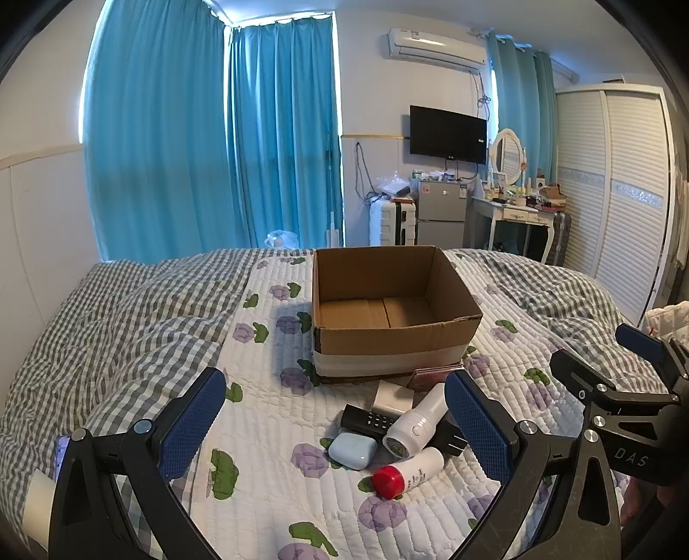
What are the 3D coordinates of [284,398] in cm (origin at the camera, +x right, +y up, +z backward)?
(-6.2, -12.8, -30.8)

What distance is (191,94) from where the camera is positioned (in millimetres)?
1099

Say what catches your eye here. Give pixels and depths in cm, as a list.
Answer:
- small fridge (441,206): 176.3 cm
- red-capped white tube (407,471): 20.9 cm
- white adapter (392,398): 31.3 cm
- pale blue case (353,450): 24.8 cm
- black remote (366,420): 28.3 cm
- white lint shaver (415,424): 23.5 cm

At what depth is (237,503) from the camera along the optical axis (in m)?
0.178

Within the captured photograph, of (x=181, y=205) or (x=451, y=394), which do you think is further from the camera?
(x=181, y=205)

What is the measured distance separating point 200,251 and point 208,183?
49.7 cm

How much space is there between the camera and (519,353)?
338mm

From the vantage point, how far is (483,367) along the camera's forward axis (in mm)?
339

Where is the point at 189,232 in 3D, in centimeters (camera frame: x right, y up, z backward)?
(-84.7, 36.1, -135.5)

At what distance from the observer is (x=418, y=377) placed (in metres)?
0.310

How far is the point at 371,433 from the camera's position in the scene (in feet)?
0.884

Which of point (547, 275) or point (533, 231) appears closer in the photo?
point (547, 275)

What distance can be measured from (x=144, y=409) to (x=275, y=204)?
2.227 meters

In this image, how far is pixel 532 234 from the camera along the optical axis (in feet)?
6.521

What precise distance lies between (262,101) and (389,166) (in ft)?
4.033

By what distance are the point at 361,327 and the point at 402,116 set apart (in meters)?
2.082

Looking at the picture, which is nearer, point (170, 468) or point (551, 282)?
point (170, 468)

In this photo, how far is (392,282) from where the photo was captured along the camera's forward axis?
0.473 meters
